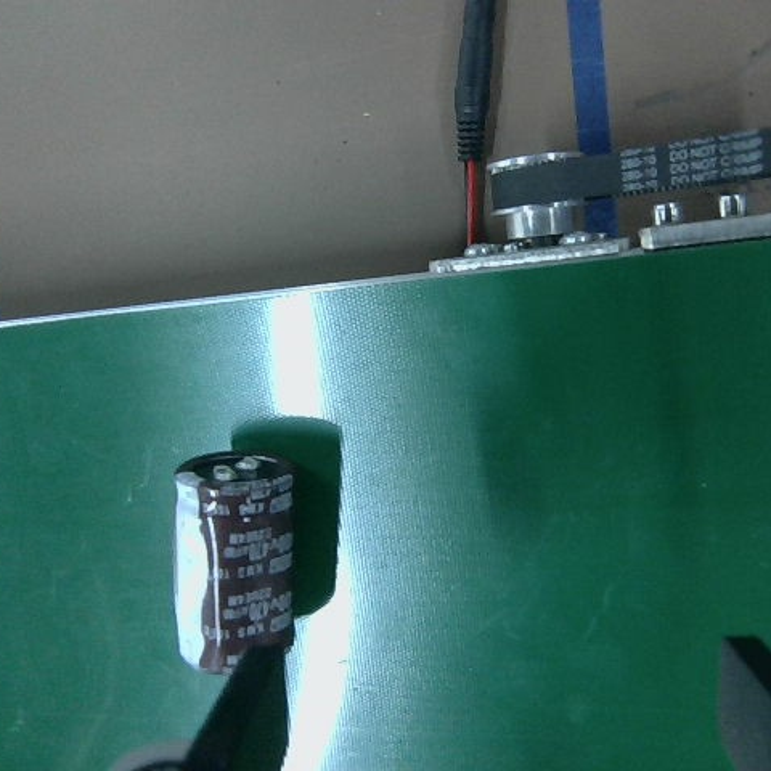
The capacitor sits on which side of the fingers, left or right?
A) right
B) left
B) left
In the direction the gripper is pointing, how far off is the capacitor?
A) 1.9 centimeters
B) 3.3 centimeters
C) 5.8 centimeters
B) 3.3 centimeters
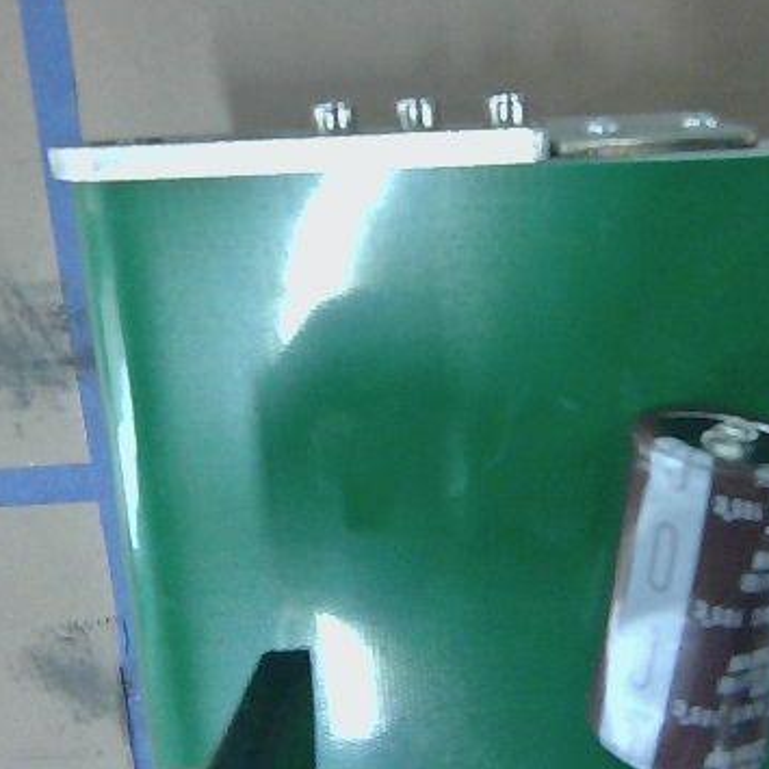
The capacitor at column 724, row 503 sits on which side of the fingers, left or right?
A) right
B) left
A) right
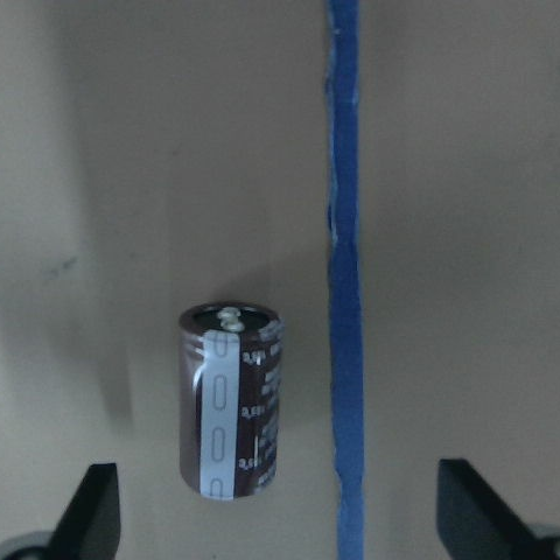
The capacitor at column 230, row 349 sits on which side of the fingers, left or right?
A) left
B) right
A) left
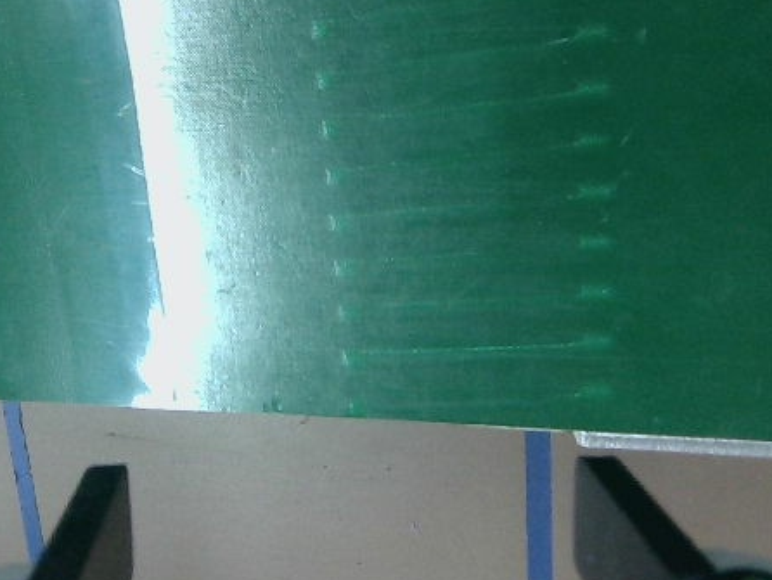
The green conveyor belt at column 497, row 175 sits on which side of the fingers, left or right?
A) left
B) right
B) right
